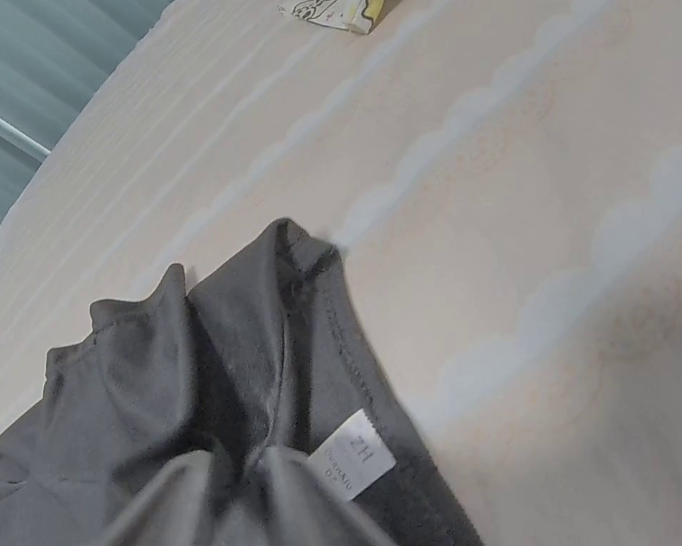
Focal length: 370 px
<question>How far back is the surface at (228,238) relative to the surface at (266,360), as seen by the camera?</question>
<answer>2.1 in.</answer>
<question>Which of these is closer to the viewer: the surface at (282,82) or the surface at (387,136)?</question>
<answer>The surface at (387,136).</answer>
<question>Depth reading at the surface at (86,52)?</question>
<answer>41.7 in.</answer>
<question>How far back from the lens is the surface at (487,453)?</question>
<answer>3.7 in.</answer>
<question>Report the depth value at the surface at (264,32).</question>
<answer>11.9 in.</answer>
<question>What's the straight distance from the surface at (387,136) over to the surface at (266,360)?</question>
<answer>4.3 in.</answer>
